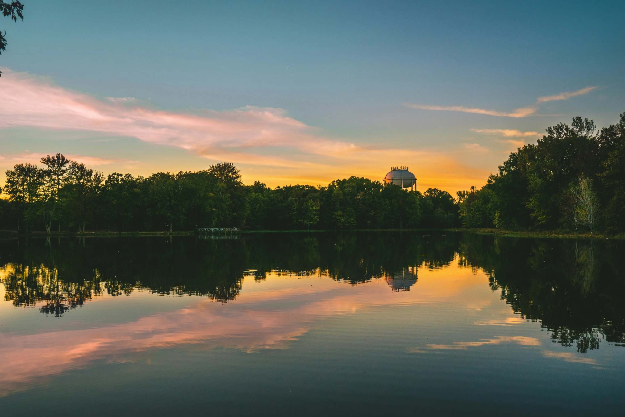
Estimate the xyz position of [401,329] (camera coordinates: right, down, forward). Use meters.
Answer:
(2.32, 3.15, 10.96)

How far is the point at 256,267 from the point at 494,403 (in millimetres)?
19456

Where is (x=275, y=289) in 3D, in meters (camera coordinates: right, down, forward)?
(-1.51, 3.35, 17.28)

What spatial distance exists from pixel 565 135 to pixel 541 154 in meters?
4.73

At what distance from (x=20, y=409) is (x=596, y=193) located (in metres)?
69.2

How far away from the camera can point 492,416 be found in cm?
624

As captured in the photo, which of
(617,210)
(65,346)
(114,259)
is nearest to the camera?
(65,346)

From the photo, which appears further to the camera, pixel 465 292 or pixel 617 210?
pixel 617 210

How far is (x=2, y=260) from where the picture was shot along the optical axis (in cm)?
2992

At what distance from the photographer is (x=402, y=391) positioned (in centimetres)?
707

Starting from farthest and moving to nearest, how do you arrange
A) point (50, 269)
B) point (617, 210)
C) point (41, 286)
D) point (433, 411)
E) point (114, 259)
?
point (617, 210), point (114, 259), point (50, 269), point (41, 286), point (433, 411)

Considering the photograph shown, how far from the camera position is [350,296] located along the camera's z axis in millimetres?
15586

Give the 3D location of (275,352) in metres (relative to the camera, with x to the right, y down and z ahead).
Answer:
(-0.81, 3.13, 9.14)

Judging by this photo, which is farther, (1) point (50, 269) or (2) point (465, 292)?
(1) point (50, 269)

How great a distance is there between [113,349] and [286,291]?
8.28m

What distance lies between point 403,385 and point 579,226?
6873cm

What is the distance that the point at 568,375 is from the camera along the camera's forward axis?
7809 mm

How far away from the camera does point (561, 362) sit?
27.9ft

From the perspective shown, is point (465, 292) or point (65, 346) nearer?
point (65, 346)

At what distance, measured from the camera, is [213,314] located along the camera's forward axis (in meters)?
12.7

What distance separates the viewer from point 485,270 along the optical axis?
24344 mm

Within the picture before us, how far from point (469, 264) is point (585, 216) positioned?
4088 centimetres

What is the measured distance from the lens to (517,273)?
2227 cm
